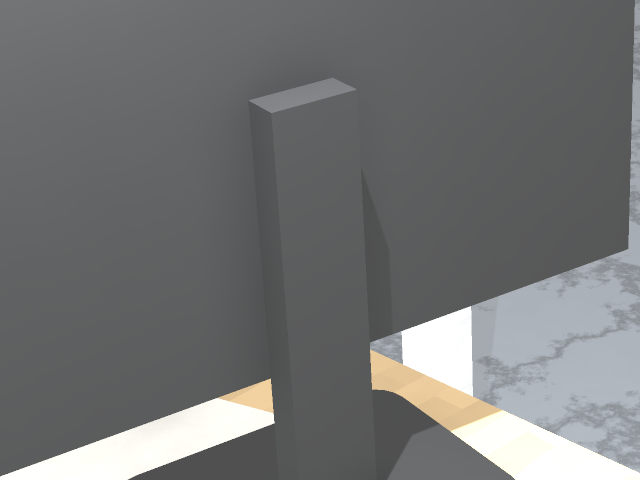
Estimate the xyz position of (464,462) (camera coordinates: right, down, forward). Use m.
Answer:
(0.093, 0.143, 1.055)

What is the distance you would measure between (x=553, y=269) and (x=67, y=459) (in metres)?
0.347

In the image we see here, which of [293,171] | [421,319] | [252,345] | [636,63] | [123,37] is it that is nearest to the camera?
[123,37]

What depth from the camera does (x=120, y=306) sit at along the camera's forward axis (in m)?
0.907

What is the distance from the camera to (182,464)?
3.517ft

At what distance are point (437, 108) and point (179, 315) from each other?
19.8 cm

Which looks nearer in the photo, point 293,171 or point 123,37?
point 123,37

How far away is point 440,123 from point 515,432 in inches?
9.40

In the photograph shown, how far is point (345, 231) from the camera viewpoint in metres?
0.940

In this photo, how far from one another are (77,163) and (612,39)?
367 mm

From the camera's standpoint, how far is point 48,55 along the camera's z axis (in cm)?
83.2

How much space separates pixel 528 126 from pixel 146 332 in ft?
0.909

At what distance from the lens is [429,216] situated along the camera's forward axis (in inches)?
39.59

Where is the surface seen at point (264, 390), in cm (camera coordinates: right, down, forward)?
(-4.0, 10.7, 117.2)

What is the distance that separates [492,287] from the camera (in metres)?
1.055

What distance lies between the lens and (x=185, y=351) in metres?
0.942

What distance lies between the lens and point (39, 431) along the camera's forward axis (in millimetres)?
907

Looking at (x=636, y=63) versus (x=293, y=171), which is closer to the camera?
(x=293, y=171)

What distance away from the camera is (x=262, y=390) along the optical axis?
117.2 centimetres

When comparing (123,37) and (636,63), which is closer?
(123,37)

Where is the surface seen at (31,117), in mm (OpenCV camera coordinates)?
(-147, -62, 839)

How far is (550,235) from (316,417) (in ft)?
0.678

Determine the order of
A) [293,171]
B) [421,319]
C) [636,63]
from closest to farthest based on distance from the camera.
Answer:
1. [293,171]
2. [421,319]
3. [636,63]
